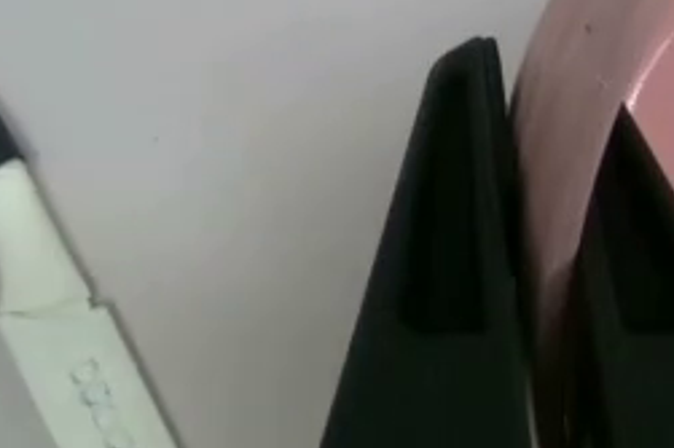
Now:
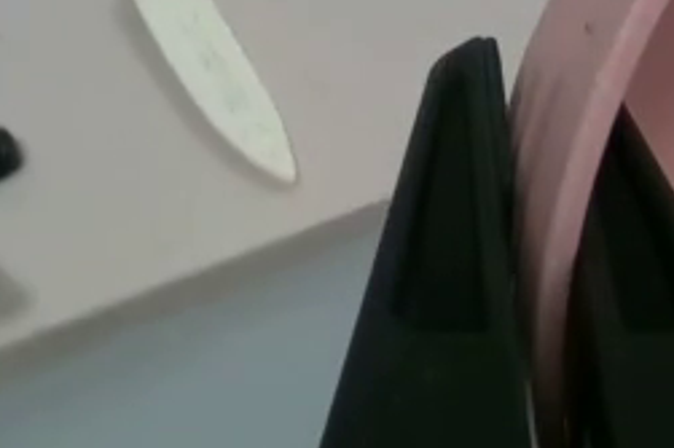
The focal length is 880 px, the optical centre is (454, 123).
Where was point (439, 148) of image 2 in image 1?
on the gripper
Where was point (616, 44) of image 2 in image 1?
moved
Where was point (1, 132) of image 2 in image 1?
out of view
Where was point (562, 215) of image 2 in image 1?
moved
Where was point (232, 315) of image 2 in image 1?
out of view
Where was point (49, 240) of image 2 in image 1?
out of view
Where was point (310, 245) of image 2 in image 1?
out of view
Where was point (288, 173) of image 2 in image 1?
out of view
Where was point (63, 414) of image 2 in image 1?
out of view
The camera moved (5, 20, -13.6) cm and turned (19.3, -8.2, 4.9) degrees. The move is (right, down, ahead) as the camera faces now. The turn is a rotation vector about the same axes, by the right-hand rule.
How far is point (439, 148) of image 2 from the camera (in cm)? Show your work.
In image 1: it moves with the camera, so can't triangulate
Depth by eye ≈ 9.9 cm
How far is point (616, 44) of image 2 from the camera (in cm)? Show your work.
In image 1: it moved, so can't triangulate
Depth by eye ≈ 8.2 cm
